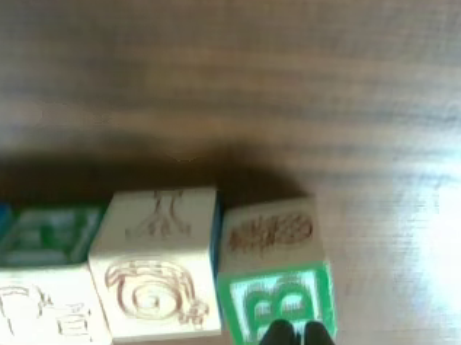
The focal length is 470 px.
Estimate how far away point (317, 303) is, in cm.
12.9
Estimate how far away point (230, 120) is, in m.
0.138
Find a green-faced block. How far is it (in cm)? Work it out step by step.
Location: (288, 294)
Opposite edges: (225, 313), (333, 302)
Size in pixels = √((333 − 225)² + (313 − 302)²) = 109 px
True size ≈ 3.0 cm
Distance from the camera = focal length × true size / size in pixels = 470 × 3.0 / 109 = 12.9 cm
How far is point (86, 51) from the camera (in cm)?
12.7
